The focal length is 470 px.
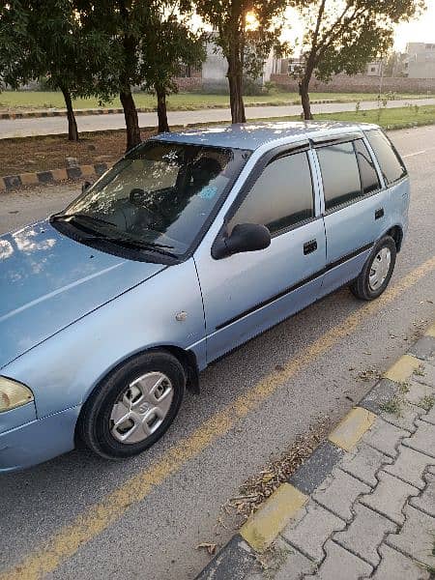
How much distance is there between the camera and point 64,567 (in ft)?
6.97

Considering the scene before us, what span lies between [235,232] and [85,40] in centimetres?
662

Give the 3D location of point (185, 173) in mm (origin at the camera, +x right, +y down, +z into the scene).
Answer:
(-224, -805, 3223)

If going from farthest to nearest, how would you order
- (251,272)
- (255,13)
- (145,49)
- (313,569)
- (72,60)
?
(255,13) > (145,49) > (72,60) > (251,272) > (313,569)

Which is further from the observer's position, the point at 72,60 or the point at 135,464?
the point at 72,60

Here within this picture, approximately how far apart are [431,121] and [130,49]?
16.5 meters

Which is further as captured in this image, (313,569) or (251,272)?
(251,272)

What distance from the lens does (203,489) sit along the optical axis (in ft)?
8.29

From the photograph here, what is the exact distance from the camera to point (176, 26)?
9828mm

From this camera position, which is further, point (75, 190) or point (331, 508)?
point (75, 190)

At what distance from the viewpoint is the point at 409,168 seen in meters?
10.9

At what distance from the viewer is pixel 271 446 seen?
9.22ft

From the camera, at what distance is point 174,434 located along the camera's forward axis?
9.58ft

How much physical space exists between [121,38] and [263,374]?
8576 millimetres

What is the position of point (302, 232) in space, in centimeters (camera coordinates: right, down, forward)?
(60, -41, 330)

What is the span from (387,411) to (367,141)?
2392 mm

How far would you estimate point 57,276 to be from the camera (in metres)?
2.63

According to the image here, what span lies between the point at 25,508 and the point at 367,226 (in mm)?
3230

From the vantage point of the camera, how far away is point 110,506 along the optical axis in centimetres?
243

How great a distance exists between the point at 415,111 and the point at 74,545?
2815 cm

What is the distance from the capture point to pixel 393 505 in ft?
7.63

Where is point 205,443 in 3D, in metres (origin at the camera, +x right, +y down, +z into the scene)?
(-0.07, 0.93, 2.84)

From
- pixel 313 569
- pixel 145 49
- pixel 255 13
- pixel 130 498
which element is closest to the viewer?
pixel 313 569
